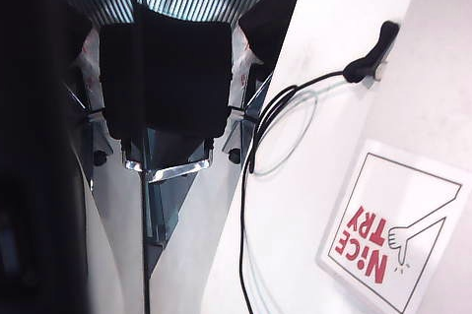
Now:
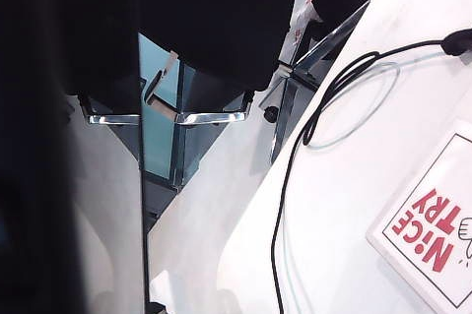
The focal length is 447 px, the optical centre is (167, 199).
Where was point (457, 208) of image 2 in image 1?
[383, 220]
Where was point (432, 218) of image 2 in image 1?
[365, 233]
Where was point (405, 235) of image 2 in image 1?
[347, 254]
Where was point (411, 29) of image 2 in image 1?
[318, 64]
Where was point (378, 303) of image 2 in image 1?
out of view
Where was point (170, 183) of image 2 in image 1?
[155, 240]
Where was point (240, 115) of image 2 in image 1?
[205, 163]
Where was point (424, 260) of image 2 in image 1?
[366, 274]
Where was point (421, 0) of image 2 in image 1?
[321, 38]
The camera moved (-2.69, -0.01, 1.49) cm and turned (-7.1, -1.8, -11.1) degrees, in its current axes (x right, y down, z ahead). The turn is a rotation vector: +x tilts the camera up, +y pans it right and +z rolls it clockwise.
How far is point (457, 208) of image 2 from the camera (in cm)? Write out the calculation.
Match in image 1: (383, 220)
Lens distortion: small
With the camera's turn undone = (383, 220) rotated by (7.1, 1.8, 11.1) degrees = (397, 208)
Shift in x = 397 - 457 = -60 px
Pixels from centre = 397 - 167 = 230 px
Depth = (focal length * move right - pixels from centre * move ahead) / shift = (447 * (-2.69) - 230 * 1.49) / (-60) = (-1202.43 - 342.7) / (-60) = -1545.13 / (-60) = 25.8 cm
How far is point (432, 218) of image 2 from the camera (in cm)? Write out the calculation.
Match in image 1: (365, 233)
Lens distortion: small
With the camera's turn undone = (365, 233) rotated by (7.1, 1.8, 11.1) degrees = (375, 217)
Shift in x = 375 - 432 = -57 px
Pixels from centre = 375 - 167 = 208 px
Depth = (focal length * move right - pixels from centre * move ahead) / shift = (447 * (-2.69) - 208 * 1.49) / (-57) = (-1202.43 - 309.92) / (-57) = -1512.35 / (-57) = 26.5 cm
